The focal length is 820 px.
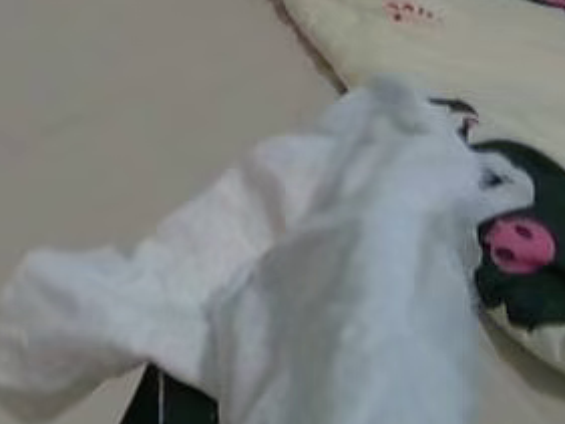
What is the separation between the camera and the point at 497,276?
1.777 feet

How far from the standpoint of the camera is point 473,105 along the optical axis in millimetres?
655

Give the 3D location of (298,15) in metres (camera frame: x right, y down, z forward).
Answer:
(0.014, -0.192, 0.810)

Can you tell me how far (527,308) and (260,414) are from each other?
0.473 metres

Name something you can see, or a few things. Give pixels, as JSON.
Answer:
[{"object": "crumpled tissue", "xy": [318, 324]}]

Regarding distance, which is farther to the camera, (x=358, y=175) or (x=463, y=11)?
(x=463, y=11)

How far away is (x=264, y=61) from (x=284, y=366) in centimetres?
70.5

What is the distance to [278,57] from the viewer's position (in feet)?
2.545

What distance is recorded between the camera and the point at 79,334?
92 mm

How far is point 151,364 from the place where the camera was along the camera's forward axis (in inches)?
3.76

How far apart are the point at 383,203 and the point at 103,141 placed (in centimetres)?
53.9

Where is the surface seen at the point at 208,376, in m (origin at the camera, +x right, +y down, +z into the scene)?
(-0.008, 0.018, 0.090)

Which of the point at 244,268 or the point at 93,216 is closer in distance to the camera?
the point at 244,268

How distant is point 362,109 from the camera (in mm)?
126

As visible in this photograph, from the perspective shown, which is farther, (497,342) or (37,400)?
(497,342)

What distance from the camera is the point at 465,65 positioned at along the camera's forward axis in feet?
2.368

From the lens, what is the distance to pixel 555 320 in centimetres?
50.6

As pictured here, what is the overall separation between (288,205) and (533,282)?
454 millimetres
